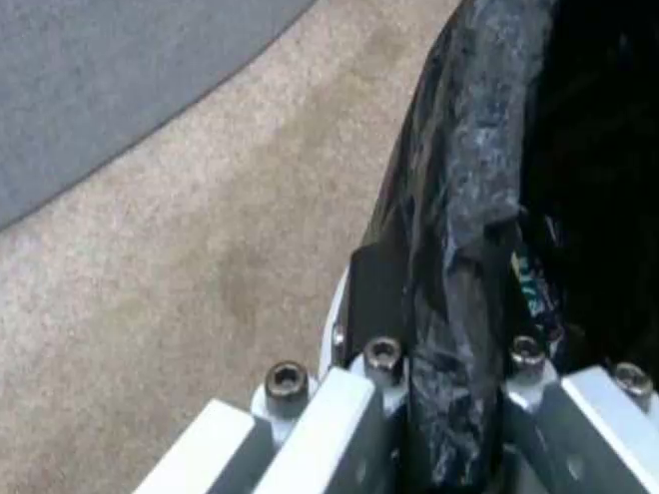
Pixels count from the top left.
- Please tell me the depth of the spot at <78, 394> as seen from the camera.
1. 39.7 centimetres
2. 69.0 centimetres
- 1
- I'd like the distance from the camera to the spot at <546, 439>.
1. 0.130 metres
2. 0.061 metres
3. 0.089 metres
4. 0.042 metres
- 3
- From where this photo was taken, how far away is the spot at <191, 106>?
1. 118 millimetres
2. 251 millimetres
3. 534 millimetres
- 3
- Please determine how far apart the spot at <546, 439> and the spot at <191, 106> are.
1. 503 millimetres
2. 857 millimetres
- 1
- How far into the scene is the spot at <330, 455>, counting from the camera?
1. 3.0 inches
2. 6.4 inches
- 1
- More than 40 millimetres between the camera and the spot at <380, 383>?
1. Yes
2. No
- 1
